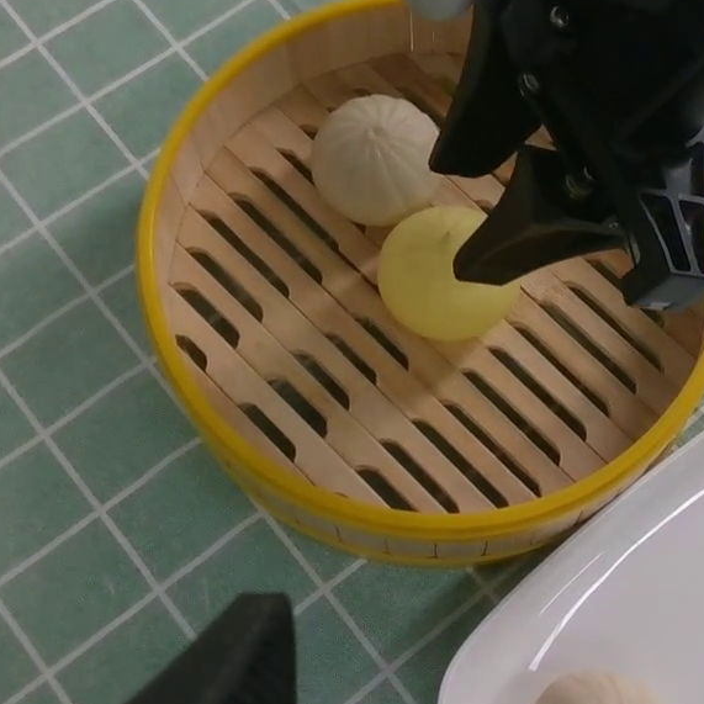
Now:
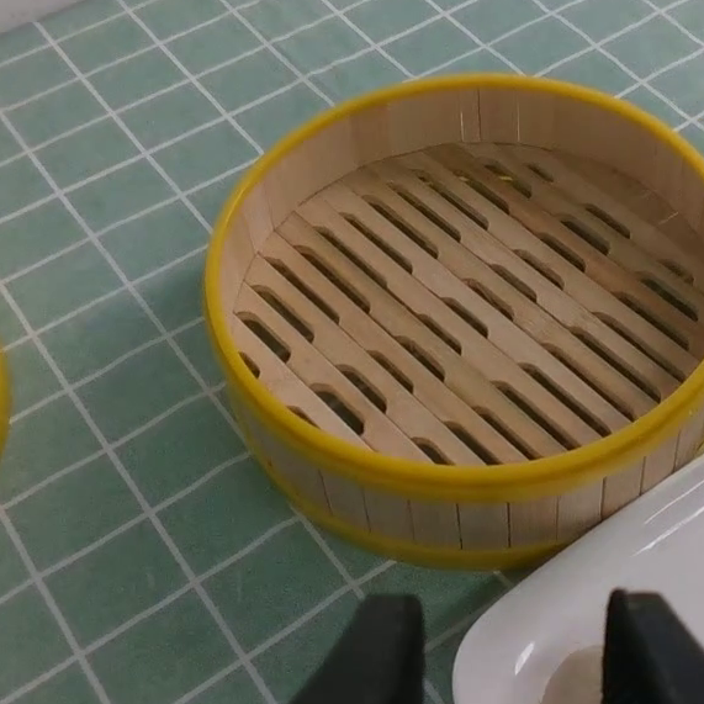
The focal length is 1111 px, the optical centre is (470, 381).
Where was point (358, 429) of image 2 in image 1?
[320, 429]
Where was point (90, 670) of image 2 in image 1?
[61, 690]
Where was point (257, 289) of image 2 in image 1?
[192, 251]
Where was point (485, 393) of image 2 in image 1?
[454, 385]
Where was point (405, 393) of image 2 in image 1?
[367, 385]
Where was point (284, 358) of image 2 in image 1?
[231, 340]
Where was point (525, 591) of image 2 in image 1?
[501, 608]
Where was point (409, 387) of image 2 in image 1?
[372, 377]
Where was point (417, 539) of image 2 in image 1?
[389, 552]
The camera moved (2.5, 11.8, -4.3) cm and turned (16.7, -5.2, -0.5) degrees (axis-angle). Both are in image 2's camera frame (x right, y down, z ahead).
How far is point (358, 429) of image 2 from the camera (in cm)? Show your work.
In image 1: (320, 429)
Lens distortion: small
Without the rotation = (320, 429) rotated by (-16.7, 5.2, 0.5) degrees = (415, 765)
Disparity in y = 765 − 429 = 336 px
Pixels from centre = 765 − 381 = 384 px
Depth = (focal length × move down − pixels from centre × move ahead) / disparity = (1111 × 11.8 − 384 × (-4.3)) / 336 = (13109.8 − (-1651.2)) / 336 = 14761 / 336 = 43.9 cm
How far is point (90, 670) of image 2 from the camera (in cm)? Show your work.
In image 1: (61, 690)
Lens distortion: small
Without the rotation = (61, 690) rotated by (-16.7, 5.2, 0.5) degrees = (122, 1061)
Disparity in y = 1061 − 670 = 391 px
Pixels from centre = 1061 − 381 = 680 px
Depth = (focal length × move down − pixels from centre × move ahead) / disparity = (1111 × 11.8 − 680 × (-4.3)) / 391 = (13109.8 − (-2924)) / 391 = 16033.8 / 391 = 41.0 cm
